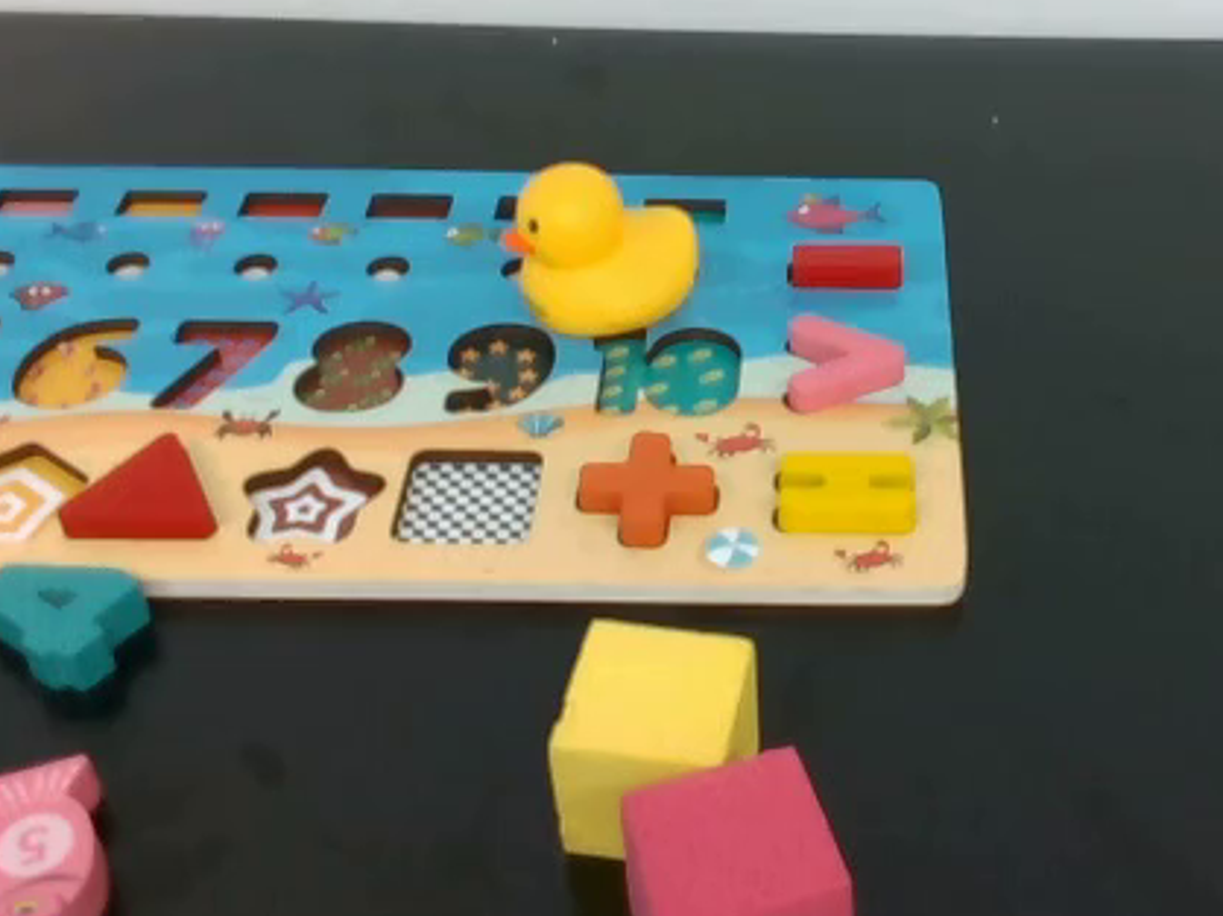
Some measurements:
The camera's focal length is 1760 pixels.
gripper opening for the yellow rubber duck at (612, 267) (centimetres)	4.3
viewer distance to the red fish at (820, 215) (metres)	0.468
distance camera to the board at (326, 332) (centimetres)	43.0
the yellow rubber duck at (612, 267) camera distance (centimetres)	41.6
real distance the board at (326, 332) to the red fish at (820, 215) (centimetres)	13.1
